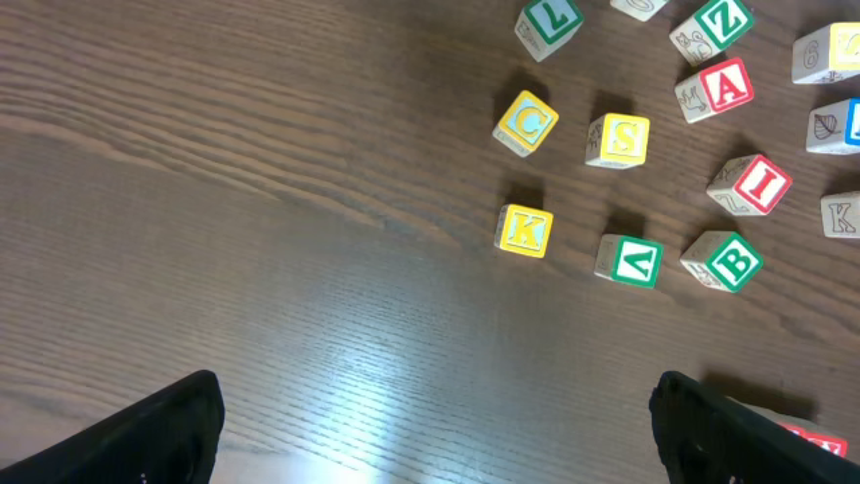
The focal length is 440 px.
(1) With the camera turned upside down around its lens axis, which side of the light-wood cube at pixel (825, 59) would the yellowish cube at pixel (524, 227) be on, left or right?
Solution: right
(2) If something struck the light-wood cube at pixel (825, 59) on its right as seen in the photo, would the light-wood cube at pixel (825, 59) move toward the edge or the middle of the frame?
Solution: the middle
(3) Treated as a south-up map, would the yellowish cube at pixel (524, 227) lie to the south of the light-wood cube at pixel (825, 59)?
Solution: no
